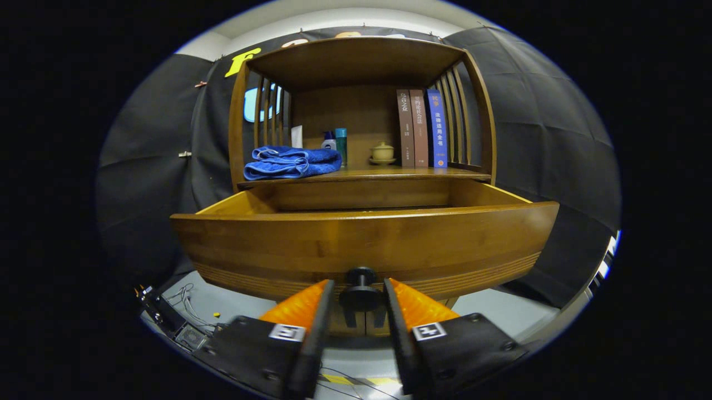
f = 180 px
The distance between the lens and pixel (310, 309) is 9.5 cm.
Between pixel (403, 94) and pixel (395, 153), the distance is 23.6 cm.
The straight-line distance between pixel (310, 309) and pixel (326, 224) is 7.9 cm.
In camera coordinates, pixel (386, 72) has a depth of 41.8 cm.
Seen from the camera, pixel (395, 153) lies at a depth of 58.2 cm.
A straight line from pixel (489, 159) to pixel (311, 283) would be 38.4 cm long.
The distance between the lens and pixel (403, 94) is 40.4 cm.
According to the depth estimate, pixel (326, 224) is 14.9 cm from the camera.
